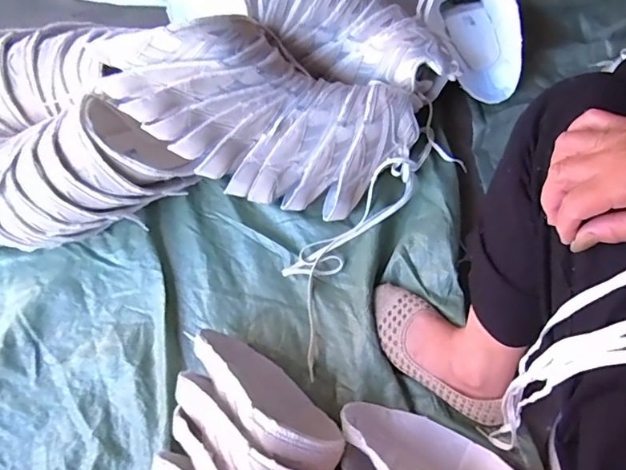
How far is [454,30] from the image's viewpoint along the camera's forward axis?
89.6 centimetres

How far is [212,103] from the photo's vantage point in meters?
0.684

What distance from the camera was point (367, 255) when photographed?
2.468ft

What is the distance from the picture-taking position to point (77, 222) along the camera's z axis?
74.5 cm

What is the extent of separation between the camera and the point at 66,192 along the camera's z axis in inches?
27.89

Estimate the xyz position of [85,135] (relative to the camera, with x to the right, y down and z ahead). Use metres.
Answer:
(-0.287, -0.132, 0.690)

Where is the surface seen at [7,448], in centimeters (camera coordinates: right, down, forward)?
(-37.6, 26.7, 72.1)

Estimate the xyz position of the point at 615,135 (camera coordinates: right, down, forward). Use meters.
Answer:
(0.209, -0.068, 0.304)

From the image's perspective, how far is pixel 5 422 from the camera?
2.403 feet

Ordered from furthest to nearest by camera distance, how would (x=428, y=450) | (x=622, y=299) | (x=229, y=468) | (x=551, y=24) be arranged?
(x=551, y=24)
(x=428, y=450)
(x=229, y=468)
(x=622, y=299)

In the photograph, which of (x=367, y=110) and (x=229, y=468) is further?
(x=367, y=110)

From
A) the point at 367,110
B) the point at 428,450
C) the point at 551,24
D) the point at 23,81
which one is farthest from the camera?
the point at 551,24

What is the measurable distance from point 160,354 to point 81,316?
0.451 feet

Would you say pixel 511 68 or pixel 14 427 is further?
pixel 511 68

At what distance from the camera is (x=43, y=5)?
1087 millimetres

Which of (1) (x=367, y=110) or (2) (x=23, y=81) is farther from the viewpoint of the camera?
(2) (x=23, y=81)

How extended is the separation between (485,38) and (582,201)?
0.683 m

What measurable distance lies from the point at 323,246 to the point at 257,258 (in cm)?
10.2

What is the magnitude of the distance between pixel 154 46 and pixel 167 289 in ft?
1.124

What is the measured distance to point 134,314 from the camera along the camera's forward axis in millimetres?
772

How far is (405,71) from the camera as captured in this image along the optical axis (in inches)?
29.41

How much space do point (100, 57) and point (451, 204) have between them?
563 millimetres

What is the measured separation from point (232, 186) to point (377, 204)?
22.8 centimetres
